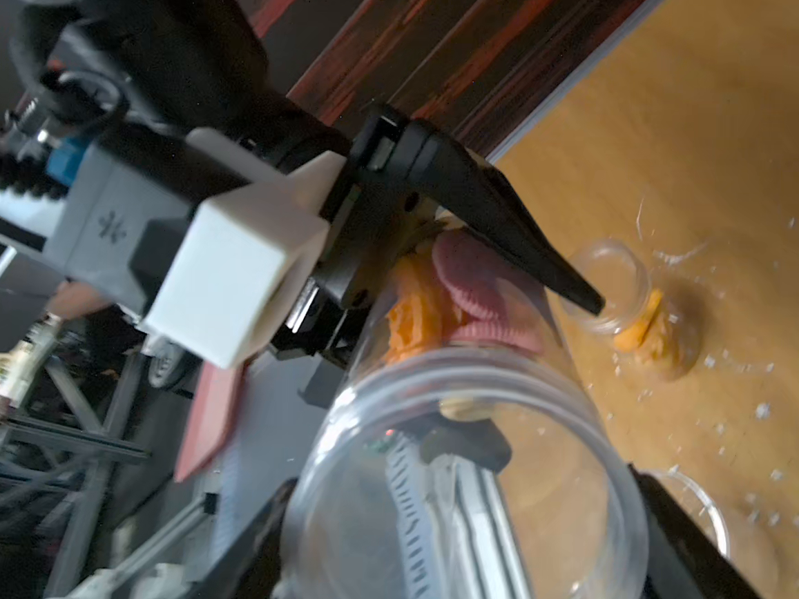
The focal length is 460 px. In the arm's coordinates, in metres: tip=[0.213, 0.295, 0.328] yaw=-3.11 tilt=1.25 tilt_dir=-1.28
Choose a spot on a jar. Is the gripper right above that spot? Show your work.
Jar: pixel (468, 515)
Where the gripper would land: (462, 502)
Offset right in the picture ≈ 0.008 m
Offset up in the picture ≈ -0.004 m
Picture right, in the arm's axes = (cos(yaw), sin(yaw)) = (cos(-3.11), sin(-3.11)) = (-1.000, -0.032)
Picture up, in the arm's axes = (-sin(yaw), cos(yaw)) = (0.032, -1.000)
Move = offset right × picture right + offset up × picture up = 0.008 × (-1.000, -0.032) + (-0.004) × (0.032, -1.000) = (-0.008, 0.004) m
New position = tip + move = (0.213, 0.295) + (-0.008, 0.004) = (0.205, 0.299) m
Distance to move = √((-0.008)² + 0.004²) = 0.009 m
Lined up (within 0.02 m)? 0.009 < 0.02, so yes
